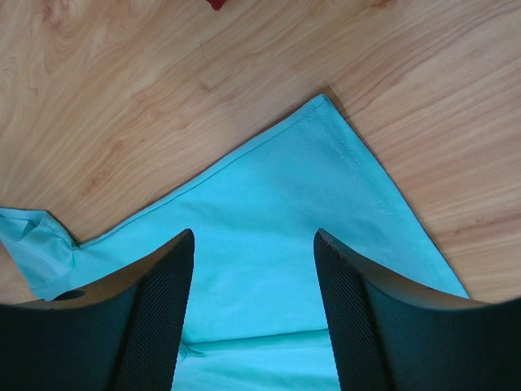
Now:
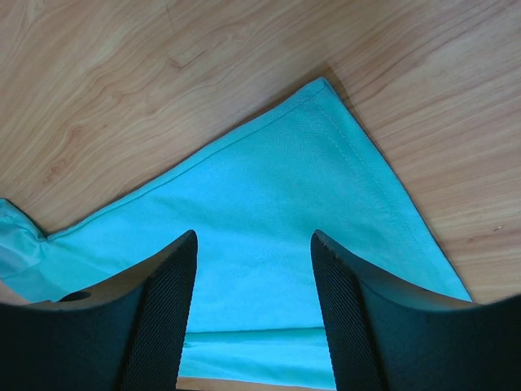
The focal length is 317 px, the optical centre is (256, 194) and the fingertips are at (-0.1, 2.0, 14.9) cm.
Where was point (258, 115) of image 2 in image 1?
[271, 126]
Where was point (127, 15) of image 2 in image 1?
[169, 50]
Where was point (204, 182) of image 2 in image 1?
[225, 186]
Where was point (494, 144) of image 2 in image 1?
[466, 144]
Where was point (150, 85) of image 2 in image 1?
[183, 105]
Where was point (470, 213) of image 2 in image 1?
[453, 206]
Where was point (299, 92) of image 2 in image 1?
[305, 106]
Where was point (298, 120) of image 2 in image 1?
[304, 129]
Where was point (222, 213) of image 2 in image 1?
[240, 215]
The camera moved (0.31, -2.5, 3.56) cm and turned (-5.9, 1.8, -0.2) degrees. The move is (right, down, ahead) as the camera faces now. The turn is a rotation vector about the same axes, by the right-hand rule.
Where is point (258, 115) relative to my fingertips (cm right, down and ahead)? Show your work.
In image 1: (271, 126)
Lens distortion: small
Corrected for the turn = (271, 126) rotated by (5.9, -1.8, 0.2) degrees = (262, 91)
Disparity in y = 91 - 115 = -24 px
Pixels from centre = 91 - 194 = -103 px
Depth = (focal length * move down - pixels from centre * move ahead) / disparity = (317 * (-2.5) - (-103) * 3.56) / (-24) = (-792.5 - (-366.68)) / (-24) = -425.82 / (-24) = 17.7 cm
Right of the camera = (x - centre x) * depth / focal length = (258 - 256) * 17.7 / 317 = 0.1 cm
Down from the camera = (y - centre y) * depth / focal length = (115 - 194) * 17.7 / 317 = -4.4 cm
Offset = (right, down, depth) - fingertips = (0.1, -4.4, 17.7) - (-0.1, 2.0, 14.9) = (0.2, -6.4, 2.8) cm
Would the fingertips close on that exact spot? no
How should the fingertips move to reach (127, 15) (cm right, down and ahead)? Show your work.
In image 1: (169, 50)
Lens distortion: small
Corrected for the turn = (169, 50) rotated by (5.9, -1.8, 0.2) degrees = (154, 7)
Disparity in x = 154 - 127 = 27 px
Pixels from centre = 154 - 256 = -102 px
Depth = (focal length * move right - pixels from centre * move ahead) / disparity = (317 * 0.31 - (-102) * 3.56) / 27 = (98.27 - (-363.12)) / 27 = 461.39 / 27 = 17.1 cm
Right of the camera ~ -7.1 cm
Down from the camera ~ -9.8 cm
Offset = (right, down, depth) - fingertips = (-7.1, -9.8, 17.1) - (-0.1, 2.0, 14.9) = (-7.0, -11.8, 2.2) cm
Would the fingertips close on that exact spot? no
